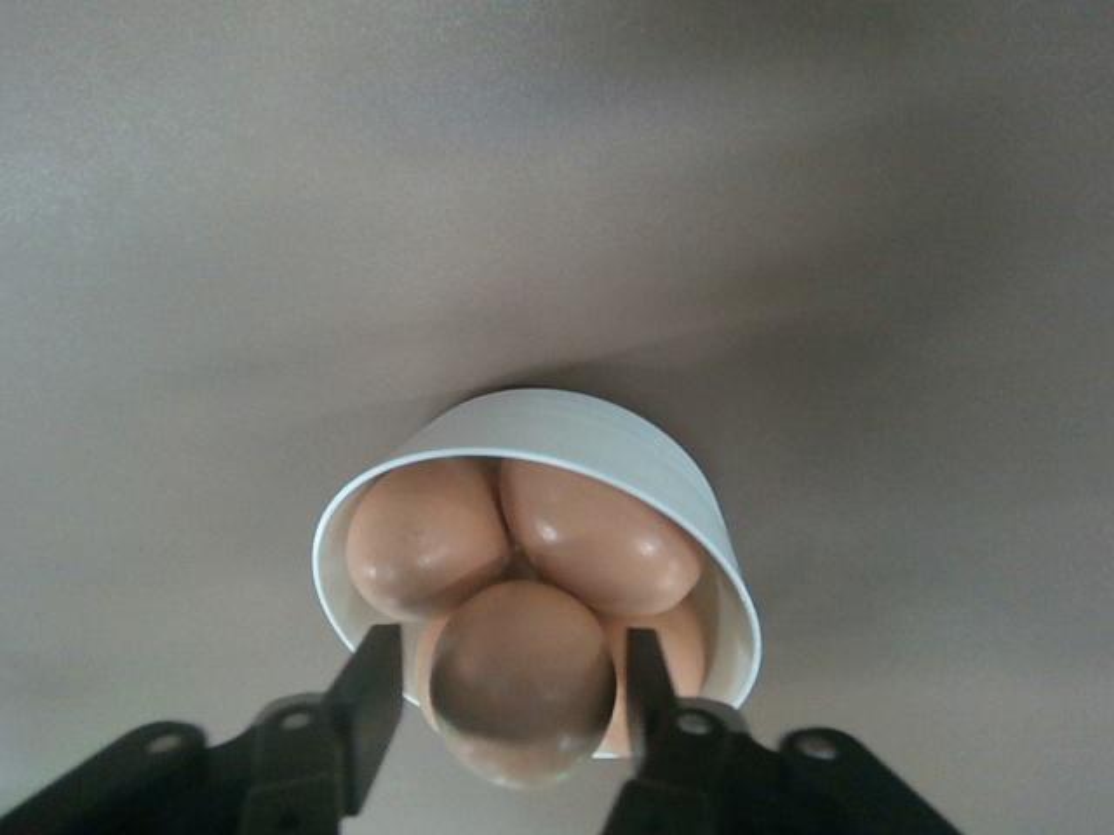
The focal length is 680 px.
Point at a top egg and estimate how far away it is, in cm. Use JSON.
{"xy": [427, 547], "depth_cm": 16.6}
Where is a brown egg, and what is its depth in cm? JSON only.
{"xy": [594, 540], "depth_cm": 15.8}
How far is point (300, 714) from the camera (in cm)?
11.6
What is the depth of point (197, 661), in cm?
31.8
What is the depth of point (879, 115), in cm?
13.4
